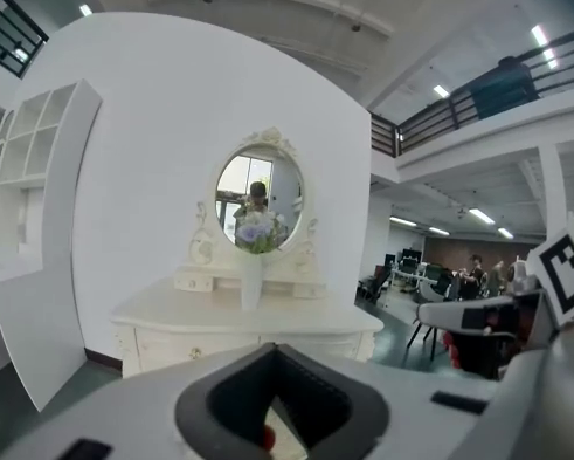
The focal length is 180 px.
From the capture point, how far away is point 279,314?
1.925 ft

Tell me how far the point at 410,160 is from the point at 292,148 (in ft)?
8.737

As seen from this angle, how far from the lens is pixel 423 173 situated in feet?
7.706

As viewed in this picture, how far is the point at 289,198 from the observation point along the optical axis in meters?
0.927

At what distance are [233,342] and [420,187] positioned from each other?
156.48 inches

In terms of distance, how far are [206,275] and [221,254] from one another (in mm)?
146

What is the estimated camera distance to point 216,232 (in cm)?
80.7

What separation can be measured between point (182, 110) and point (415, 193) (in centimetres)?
403.3

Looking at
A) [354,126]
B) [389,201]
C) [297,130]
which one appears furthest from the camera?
[389,201]

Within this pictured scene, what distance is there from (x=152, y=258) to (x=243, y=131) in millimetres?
789

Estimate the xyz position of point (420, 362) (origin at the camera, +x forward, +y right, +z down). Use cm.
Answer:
(124.5, 138.3, 127.8)

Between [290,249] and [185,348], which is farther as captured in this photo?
[290,249]

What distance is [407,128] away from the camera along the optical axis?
2.824 metres

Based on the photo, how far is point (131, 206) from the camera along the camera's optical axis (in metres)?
0.721

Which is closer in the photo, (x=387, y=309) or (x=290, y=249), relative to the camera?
(x=290, y=249)

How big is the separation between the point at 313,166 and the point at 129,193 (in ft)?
3.238

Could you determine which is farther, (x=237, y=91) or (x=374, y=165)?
(x=374, y=165)

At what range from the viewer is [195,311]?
49.6cm

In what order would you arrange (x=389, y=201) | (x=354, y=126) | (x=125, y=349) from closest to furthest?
(x=125, y=349) → (x=354, y=126) → (x=389, y=201)

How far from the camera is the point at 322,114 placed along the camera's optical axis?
985 mm

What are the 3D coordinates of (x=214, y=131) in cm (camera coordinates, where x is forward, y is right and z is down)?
(82.1, -36.1, -51.3)

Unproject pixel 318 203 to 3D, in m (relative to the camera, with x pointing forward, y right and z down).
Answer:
(0.954, 0.170, -0.147)

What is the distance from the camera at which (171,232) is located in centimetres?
75.9
